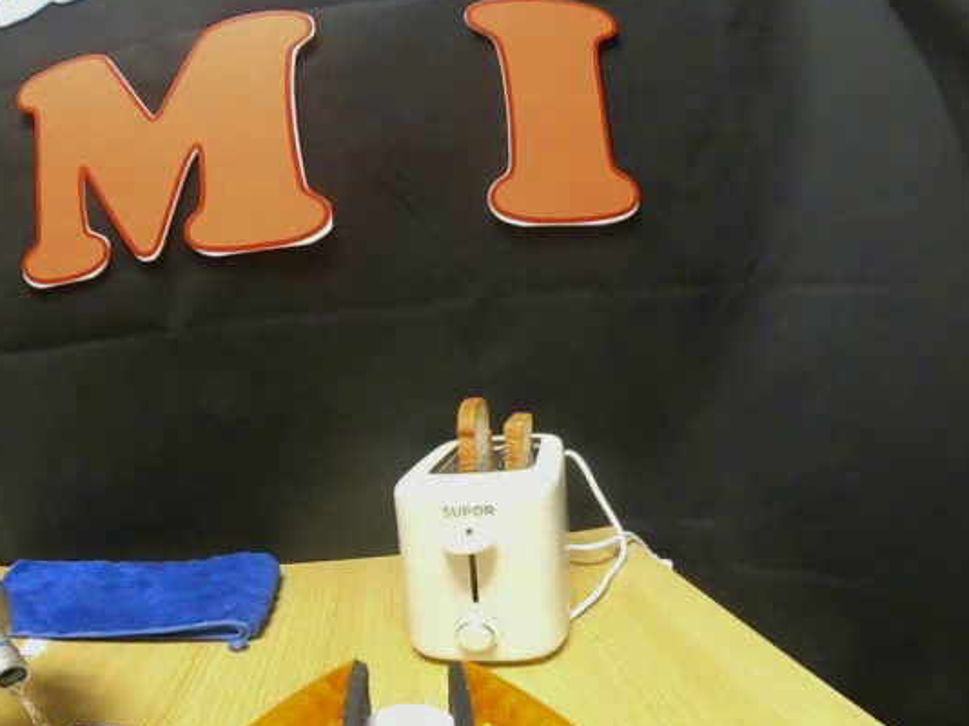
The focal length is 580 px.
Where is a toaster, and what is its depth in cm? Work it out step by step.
Pixel: (479, 519)
Edge pixels: (399, 550), (564, 546)
Span in the image = √((564 - 399)² + (550 - 546)²) = 165 px
Real span ≈ 11.6 cm
Distance = focal length × real span / span in the image = 580 × 11.6 / 165 = 40.8 cm
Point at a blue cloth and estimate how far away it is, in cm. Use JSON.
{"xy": [77, 601], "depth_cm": 51.3}
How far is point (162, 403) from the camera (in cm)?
58.5
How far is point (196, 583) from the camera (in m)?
0.55
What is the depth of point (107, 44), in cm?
47.9
